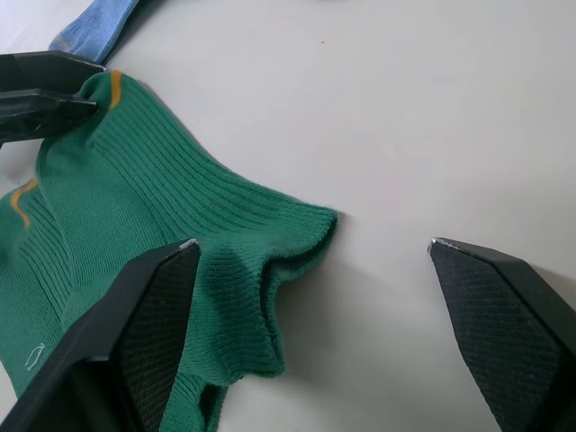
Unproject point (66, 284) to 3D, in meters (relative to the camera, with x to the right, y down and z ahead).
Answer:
(-0.104, 0.032, 0.165)

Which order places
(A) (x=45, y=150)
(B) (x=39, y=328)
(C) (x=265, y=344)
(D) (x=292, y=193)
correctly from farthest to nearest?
(A) (x=45, y=150)
(B) (x=39, y=328)
(D) (x=292, y=193)
(C) (x=265, y=344)

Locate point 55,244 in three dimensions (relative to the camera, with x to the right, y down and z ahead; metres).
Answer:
(-0.116, 0.014, 0.176)

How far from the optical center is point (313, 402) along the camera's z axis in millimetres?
104

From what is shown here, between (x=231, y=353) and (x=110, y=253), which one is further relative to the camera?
(x=110, y=253)

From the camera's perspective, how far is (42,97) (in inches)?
7.36

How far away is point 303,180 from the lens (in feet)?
0.428

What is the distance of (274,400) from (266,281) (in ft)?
0.126

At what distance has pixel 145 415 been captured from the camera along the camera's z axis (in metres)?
0.063

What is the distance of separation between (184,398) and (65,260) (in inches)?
3.87

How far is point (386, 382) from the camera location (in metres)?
0.099

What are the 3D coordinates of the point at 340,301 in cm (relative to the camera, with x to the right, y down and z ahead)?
(1.7, 2.7, 11.1)

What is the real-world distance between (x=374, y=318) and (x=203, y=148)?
0.345ft

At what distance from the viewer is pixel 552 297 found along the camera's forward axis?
6.4 cm

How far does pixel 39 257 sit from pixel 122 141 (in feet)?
0.240

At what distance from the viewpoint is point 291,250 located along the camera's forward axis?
0.109 metres

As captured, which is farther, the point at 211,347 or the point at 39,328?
the point at 39,328

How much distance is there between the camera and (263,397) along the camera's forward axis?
0.361 ft

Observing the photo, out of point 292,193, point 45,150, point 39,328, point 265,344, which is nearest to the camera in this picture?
point 265,344

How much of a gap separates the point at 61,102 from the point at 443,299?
210 mm

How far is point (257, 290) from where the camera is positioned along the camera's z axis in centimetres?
10.1

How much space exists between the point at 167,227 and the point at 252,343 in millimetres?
70

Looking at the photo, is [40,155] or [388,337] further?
[40,155]
